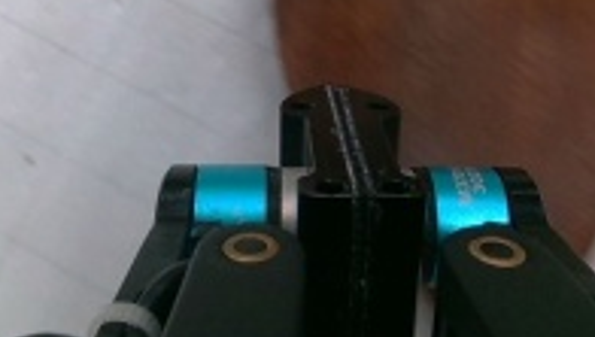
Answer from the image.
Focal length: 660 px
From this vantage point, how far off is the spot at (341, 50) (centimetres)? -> Looks like 11.7 cm.
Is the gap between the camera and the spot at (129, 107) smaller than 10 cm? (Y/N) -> N
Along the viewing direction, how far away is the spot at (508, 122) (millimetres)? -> Maybe 115 mm.
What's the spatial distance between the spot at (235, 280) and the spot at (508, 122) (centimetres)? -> Approximately 6.7 cm.
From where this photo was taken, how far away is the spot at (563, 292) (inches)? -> That's 2.6 in.
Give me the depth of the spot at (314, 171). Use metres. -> Roughly 0.081 m from the viewpoint.
